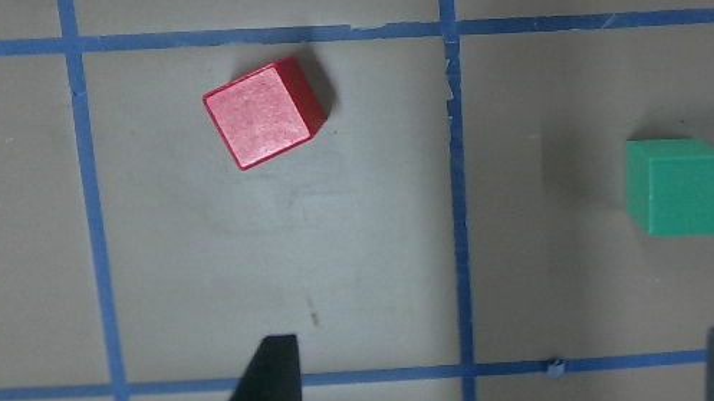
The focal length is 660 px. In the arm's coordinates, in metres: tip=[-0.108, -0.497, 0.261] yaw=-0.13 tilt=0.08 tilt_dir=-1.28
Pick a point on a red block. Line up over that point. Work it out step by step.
Red block: at (267, 111)
Spot straight below the gripper: (451, 121)
Gap right in the image ≈ -0.103 m
Gap up in the image ≈ 0.018 m
Image right, in the arm's axes = (cos(yaw), sin(yaw)) = (cos(-0.13), sin(-0.13)) = (0.992, -0.130)
Image up, in the arm's axes = (-sin(yaw), cos(yaw)) = (0.130, 0.992)
Move = gap right × image right + gap up × image up = -0.103 × (0.992, -0.130) + 0.018 × (0.130, 0.992) = (-0.100, 0.031) m
Goal = tip + move = (-0.108, -0.497) + (-0.100, 0.031) = (-0.208, -0.466) m
Length of the move = √((-0.100)² + 0.031²) = 0.105 m
Lined up already (within 0.02 m)? 0.105 ≥ 0.02, so no
